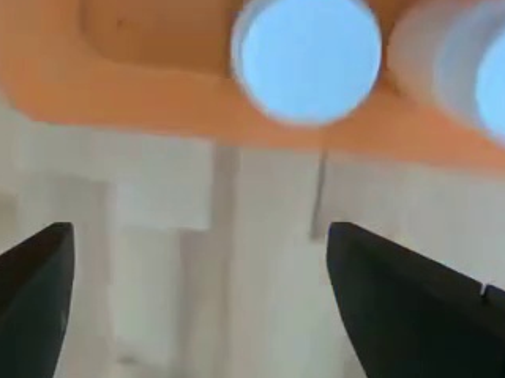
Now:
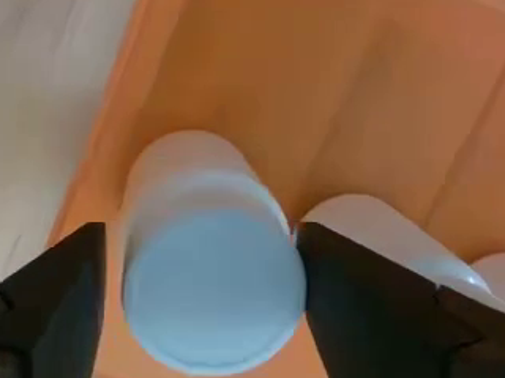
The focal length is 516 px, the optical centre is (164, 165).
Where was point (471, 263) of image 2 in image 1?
[407, 20]
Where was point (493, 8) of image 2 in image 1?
out of view
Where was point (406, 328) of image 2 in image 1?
on the gripper
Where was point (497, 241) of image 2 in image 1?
out of view
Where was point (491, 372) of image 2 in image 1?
on the gripper
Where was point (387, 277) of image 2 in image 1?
on the gripper
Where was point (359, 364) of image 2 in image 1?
on the gripper
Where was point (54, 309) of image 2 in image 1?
on the gripper
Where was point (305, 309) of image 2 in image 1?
on the gripper
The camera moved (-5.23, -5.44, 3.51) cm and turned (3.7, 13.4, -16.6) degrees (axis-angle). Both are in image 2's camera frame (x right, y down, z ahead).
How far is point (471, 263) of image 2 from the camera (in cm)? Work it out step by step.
In image 1: (407, 20)
Lens distortion: small
Corrected for the turn = (407, 20) rotated by (-3.7, -13.4, 16.6) degrees = (294, 117)
Shift in x = 294 - 471 = -177 px
Pixels from centre = 294 - 164 = 130 px
Depth = (focal length * move right - pixels from centre * move ahead) / shift = (516 * (-5.23) - 130 * 3.51) / (-177) = (-2698.68 - 456.3) / (-177) = -3154.98 / (-177) = 17.8 cm
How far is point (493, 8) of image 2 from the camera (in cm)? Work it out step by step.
In image 1: out of view, so can't triangulate
Depth: about 15.8 cm
